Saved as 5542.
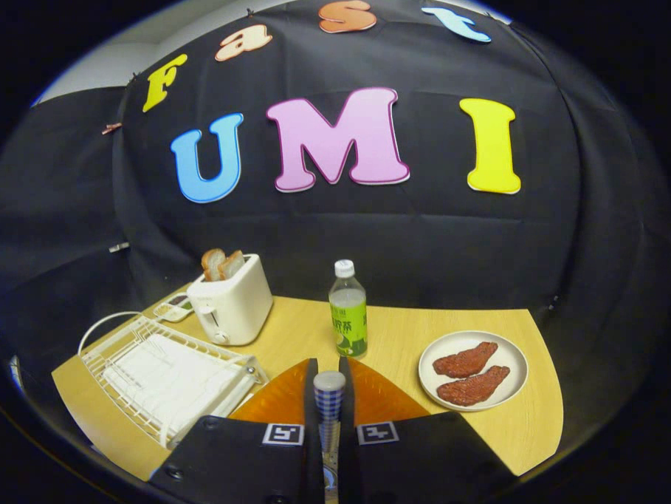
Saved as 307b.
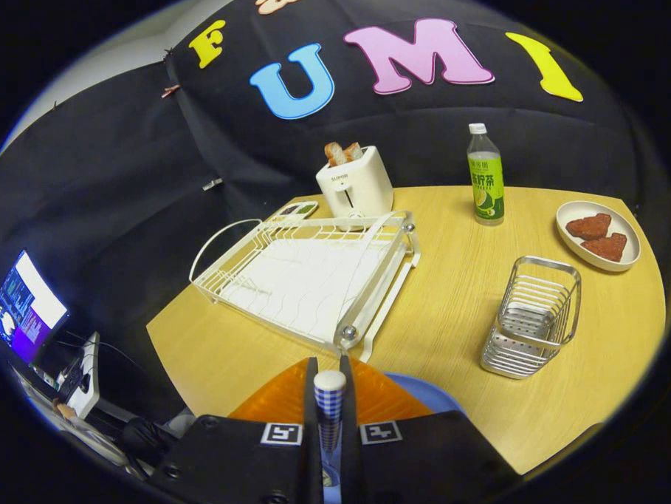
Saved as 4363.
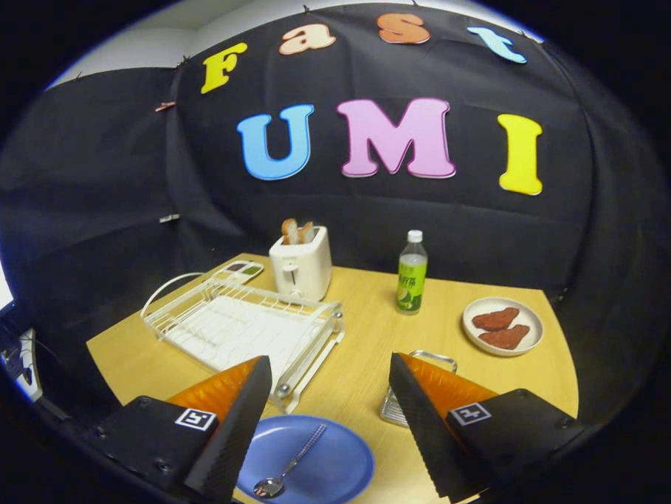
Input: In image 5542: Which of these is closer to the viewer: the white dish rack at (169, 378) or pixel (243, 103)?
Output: white dish rack at (169, 378)
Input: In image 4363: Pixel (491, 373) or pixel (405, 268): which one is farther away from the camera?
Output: pixel (405, 268)
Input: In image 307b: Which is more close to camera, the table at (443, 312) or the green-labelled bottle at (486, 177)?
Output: table
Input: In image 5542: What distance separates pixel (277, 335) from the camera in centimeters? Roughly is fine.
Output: 50
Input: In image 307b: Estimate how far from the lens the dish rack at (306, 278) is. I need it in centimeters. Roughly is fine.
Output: 45
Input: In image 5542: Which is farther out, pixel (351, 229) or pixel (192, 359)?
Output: pixel (351, 229)
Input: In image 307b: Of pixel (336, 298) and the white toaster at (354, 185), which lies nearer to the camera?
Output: pixel (336, 298)
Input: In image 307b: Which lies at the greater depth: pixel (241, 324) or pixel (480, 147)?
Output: pixel (241, 324)
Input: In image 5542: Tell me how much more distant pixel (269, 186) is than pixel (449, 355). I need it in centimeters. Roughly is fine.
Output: 27
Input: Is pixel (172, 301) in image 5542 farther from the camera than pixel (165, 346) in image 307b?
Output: yes
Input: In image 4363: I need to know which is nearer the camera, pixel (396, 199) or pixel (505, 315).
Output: pixel (505, 315)
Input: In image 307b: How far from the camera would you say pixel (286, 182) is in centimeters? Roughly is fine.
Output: 95
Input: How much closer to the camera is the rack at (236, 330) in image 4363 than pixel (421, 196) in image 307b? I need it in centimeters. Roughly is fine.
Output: 8
